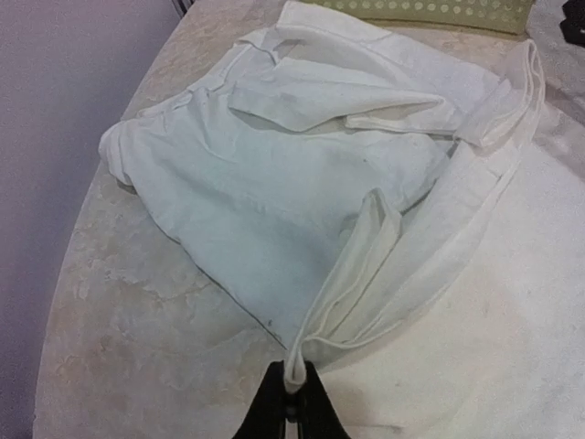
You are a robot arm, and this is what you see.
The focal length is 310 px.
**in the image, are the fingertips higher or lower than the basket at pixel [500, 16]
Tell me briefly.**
The fingertips are lower in the image.

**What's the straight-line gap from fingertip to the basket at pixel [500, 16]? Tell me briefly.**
Straight-line range from the fingertips to the basket: 390 mm.

